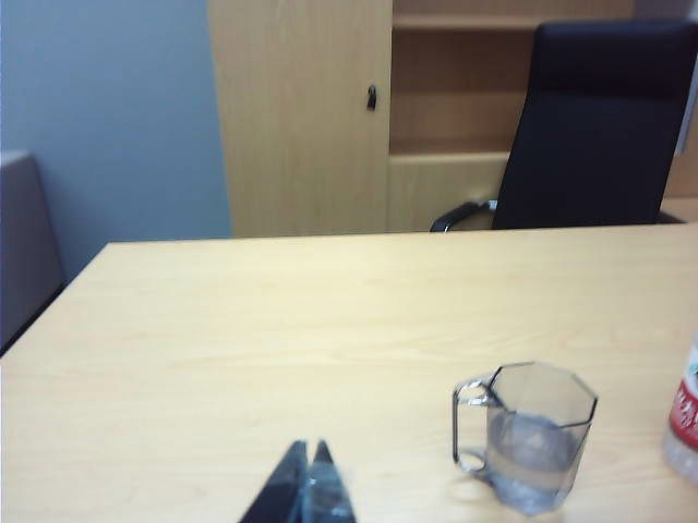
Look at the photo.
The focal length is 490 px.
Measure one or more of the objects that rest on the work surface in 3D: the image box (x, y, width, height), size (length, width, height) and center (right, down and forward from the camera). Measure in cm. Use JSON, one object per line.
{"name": "clear glass mug", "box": [452, 362, 146, 153], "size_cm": [17.5, 8.6, 10.3], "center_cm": [12.9, 13.4, 44.7]}

